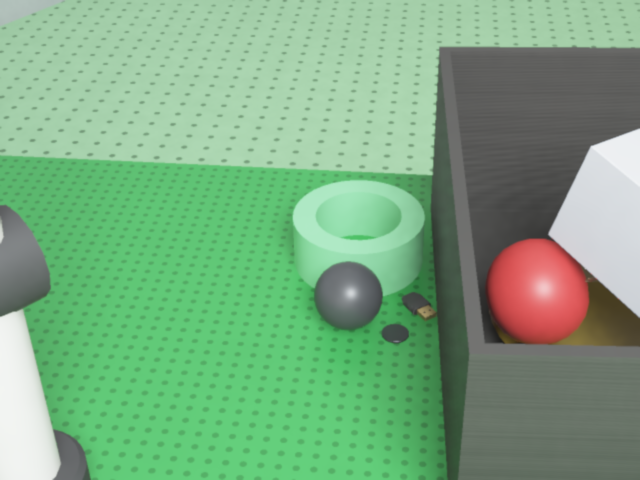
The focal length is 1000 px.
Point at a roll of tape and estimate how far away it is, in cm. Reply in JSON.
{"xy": [360, 218], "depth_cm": 92.9}
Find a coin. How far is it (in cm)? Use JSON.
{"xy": [395, 333], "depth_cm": 82.2}
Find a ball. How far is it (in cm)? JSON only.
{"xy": [348, 295], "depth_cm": 79.3}
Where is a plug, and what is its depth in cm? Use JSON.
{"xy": [418, 306], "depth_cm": 84.1}
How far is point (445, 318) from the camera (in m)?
0.742
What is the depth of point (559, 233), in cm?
74.2
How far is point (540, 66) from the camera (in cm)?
87.2
